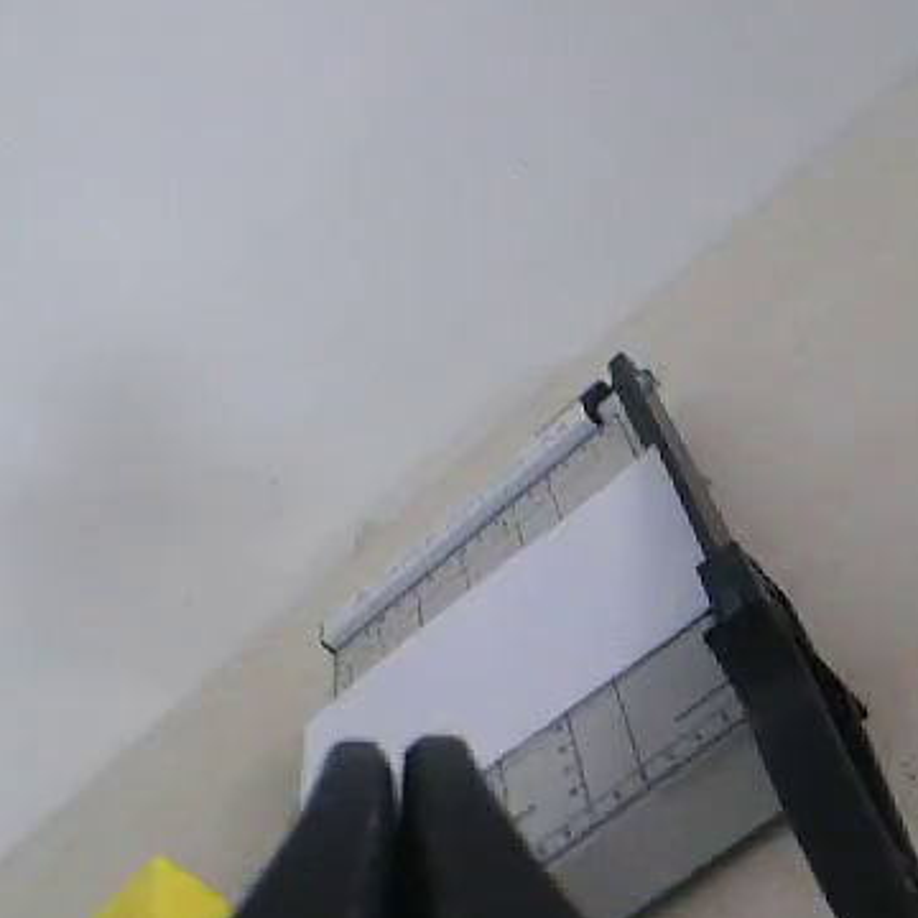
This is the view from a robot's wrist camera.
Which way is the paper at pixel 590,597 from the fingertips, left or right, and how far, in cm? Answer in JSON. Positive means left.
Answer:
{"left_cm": -7.2}
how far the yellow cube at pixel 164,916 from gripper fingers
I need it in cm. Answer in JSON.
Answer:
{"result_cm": 42.1}
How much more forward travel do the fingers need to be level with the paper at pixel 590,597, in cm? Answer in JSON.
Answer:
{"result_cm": 31.1}
